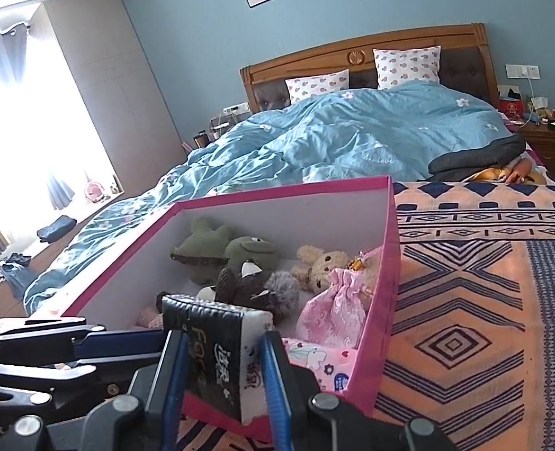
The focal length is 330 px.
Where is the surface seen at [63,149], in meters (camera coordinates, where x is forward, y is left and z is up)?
(2.246, 1.742, 0.690)

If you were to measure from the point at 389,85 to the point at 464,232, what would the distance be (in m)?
1.600

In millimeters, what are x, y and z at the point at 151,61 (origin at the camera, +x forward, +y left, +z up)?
(2687, 1136, 1624)

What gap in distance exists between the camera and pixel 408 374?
23.8cm

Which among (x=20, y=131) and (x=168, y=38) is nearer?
(x=20, y=131)

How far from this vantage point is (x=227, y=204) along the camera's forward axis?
0.415 m

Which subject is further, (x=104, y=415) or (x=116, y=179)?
(x=116, y=179)

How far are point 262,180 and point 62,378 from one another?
920mm

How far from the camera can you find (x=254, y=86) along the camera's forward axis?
2339 mm

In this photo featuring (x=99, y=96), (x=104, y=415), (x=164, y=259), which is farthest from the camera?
(x=99, y=96)

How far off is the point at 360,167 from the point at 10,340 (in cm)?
93.0

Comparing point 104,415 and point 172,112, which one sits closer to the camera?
point 104,415

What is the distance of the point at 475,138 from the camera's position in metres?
0.937

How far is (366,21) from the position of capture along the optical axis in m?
1.785

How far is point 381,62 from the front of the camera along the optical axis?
172.2 cm

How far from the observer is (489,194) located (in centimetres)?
43.9

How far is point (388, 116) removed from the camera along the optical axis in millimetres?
1435

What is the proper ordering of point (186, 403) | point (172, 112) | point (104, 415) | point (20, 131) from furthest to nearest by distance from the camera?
point (172, 112), point (20, 131), point (186, 403), point (104, 415)

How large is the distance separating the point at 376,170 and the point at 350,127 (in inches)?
14.65

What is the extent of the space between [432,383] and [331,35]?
2251 millimetres

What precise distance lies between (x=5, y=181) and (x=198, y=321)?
2.661 m

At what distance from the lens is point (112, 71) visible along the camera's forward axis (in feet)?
7.752

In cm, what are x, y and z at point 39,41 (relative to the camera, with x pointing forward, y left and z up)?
(193.4, 194.0, 170.7)
